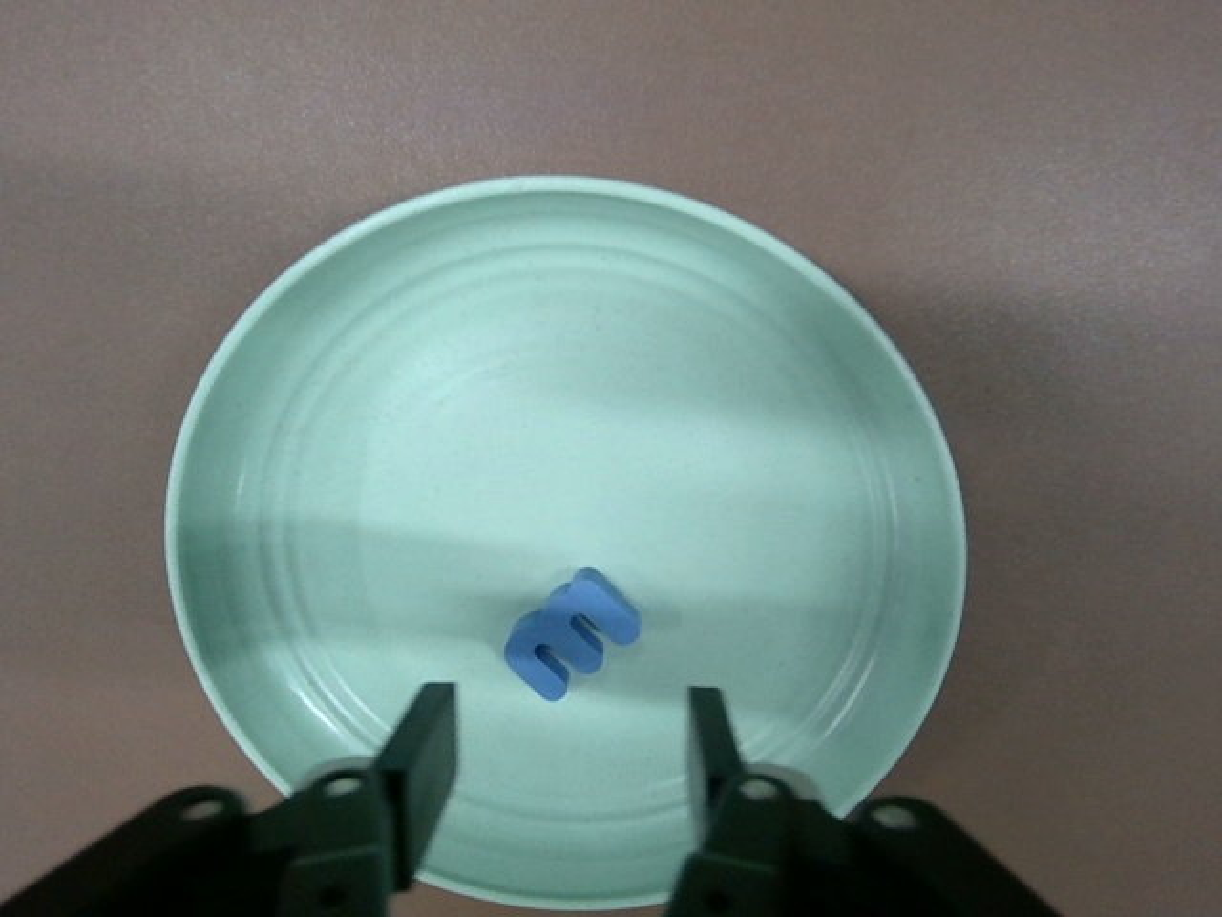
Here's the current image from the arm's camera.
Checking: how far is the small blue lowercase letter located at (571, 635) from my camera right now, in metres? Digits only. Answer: 0.205
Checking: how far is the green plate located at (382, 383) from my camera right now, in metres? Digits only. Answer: 0.192
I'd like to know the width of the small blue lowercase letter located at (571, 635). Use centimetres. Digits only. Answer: 2.5
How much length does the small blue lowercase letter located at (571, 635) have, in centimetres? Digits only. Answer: 3.7
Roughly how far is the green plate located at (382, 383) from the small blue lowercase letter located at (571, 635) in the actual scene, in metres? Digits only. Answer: 0.085
